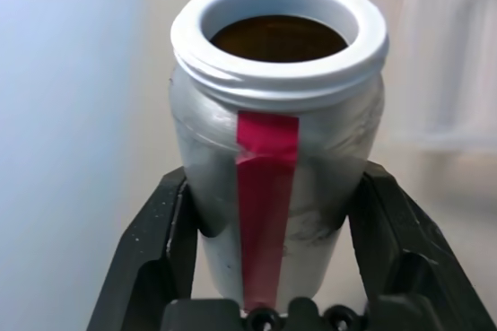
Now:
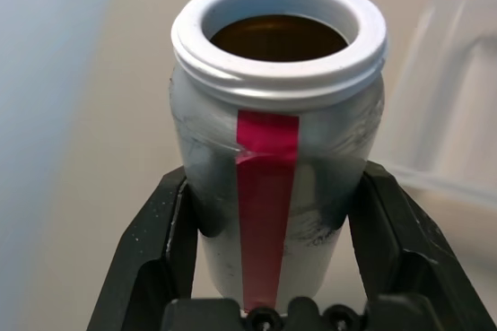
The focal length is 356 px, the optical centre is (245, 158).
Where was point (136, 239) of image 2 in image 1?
on the gripper
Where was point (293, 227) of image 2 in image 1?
on the gripper
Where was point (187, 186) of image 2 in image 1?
on the gripper
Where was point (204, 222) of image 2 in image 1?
on the gripper
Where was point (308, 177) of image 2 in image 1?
on the gripper
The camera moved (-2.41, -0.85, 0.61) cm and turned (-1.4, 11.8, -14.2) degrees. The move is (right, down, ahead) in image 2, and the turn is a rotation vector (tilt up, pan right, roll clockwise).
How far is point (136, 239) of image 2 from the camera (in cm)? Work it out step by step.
In image 1: it moves with the camera, so can't triangulate
Depth by eye ≈ 8.5 cm
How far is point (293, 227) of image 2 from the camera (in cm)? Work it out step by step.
In image 1: it moves with the camera, so can't triangulate
Depth by eye ≈ 9.3 cm
